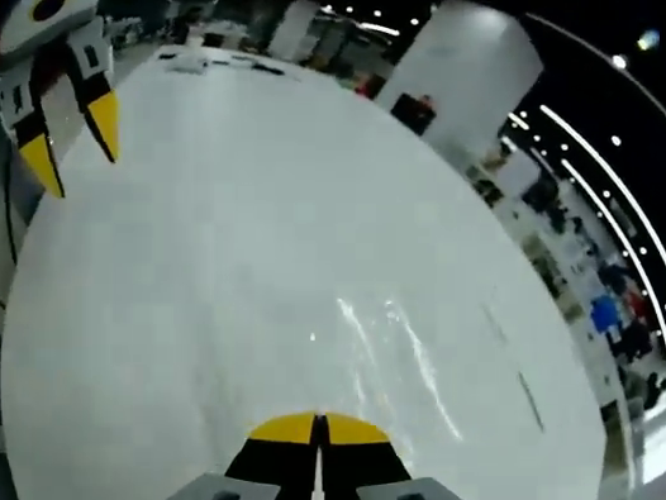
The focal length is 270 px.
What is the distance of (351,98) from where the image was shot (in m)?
1.104

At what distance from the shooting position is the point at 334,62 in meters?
4.080

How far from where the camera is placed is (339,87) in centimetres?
123.3

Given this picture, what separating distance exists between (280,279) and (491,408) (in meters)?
0.291

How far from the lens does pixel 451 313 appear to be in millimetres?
322

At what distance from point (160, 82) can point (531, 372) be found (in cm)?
95.7

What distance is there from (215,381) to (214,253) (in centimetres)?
11.0

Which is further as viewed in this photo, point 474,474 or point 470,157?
point 470,157

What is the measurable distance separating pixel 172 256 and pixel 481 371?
0.363 metres

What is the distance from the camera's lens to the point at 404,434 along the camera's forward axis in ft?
0.585

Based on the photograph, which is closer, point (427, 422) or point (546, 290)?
point (427, 422)

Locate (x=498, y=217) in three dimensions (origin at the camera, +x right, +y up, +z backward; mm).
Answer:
(1355, 306, -1899)

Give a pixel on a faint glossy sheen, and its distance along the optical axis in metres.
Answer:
(386, 334), 0.245 metres

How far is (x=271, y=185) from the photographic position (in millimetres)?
323

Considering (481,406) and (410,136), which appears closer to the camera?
(481,406)

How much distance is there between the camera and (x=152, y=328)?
148 mm

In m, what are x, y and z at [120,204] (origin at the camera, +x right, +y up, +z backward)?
(-0.203, 0.052, -0.198)

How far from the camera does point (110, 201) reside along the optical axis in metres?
0.193
